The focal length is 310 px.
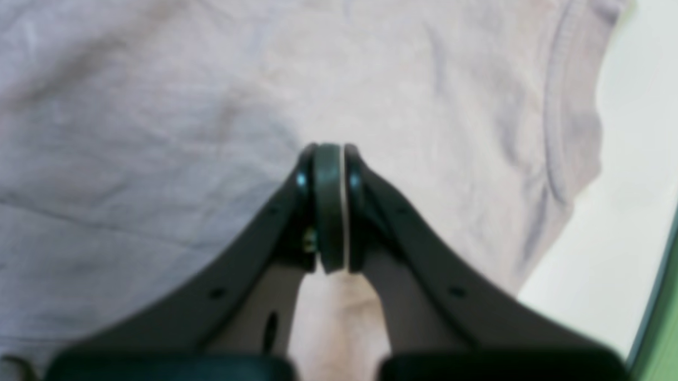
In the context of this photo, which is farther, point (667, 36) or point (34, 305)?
point (667, 36)

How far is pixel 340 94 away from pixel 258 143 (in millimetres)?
45

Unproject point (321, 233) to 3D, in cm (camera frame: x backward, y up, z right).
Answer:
(-9.4, -1.3, -0.5)

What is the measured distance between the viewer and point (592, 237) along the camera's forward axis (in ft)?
0.57

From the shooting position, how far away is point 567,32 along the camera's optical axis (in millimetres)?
168

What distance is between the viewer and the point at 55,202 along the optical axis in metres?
0.12

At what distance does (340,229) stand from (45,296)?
126mm

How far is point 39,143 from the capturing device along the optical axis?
11.9cm

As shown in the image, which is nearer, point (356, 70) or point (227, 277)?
point (227, 277)

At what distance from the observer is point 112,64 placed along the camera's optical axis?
0.12m

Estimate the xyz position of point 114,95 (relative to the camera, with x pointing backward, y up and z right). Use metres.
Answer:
(-0.125, 0.039, -0.093)

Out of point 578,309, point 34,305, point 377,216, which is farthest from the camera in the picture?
point 578,309

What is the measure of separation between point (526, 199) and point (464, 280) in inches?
4.94

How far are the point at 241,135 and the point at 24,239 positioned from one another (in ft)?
0.31

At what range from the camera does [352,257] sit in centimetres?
9.9

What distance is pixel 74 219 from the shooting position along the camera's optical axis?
0.403ft

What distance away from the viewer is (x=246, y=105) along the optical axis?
0.442 ft

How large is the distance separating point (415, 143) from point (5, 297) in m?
0.19

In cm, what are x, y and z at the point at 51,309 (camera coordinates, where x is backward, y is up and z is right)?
(-12.3, -4.8, -11.6)

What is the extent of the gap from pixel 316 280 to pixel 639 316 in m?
0.20

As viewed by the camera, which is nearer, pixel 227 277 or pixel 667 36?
pixel 227 277

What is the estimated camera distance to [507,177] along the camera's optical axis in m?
0.16

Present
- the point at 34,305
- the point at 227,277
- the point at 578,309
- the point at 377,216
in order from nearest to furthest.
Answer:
1. the point at 227,277
2. the point at 377,216
3. the point at 34,305
4. the point at 578,309
